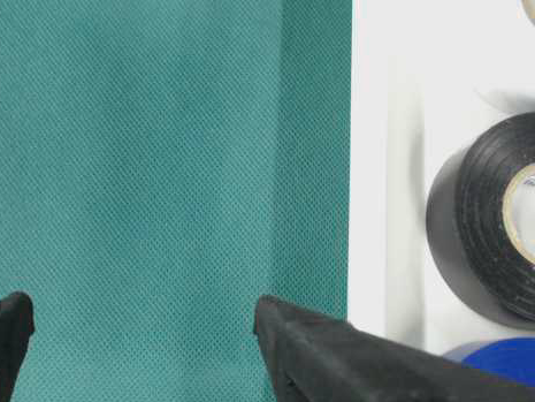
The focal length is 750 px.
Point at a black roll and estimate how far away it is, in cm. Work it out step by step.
Position in the image: (482, 262)
Endpoints: (480, 136), (480, 313)
Span in the image = 313 - 136 = 177 px
Physical span ≈ 5.8 cm
Distance = focal length * physical span / span in the image = 750 * 5.8 / 177 = 24.6 cm
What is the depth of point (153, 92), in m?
0.255
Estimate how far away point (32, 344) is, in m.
0.237
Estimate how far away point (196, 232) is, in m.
0.250
